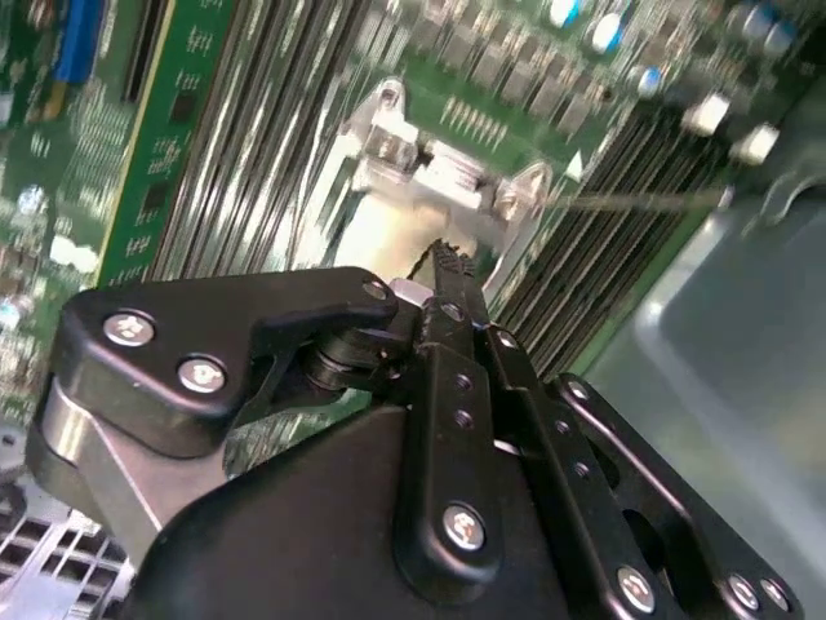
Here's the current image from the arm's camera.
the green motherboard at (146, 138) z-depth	13.5 cm
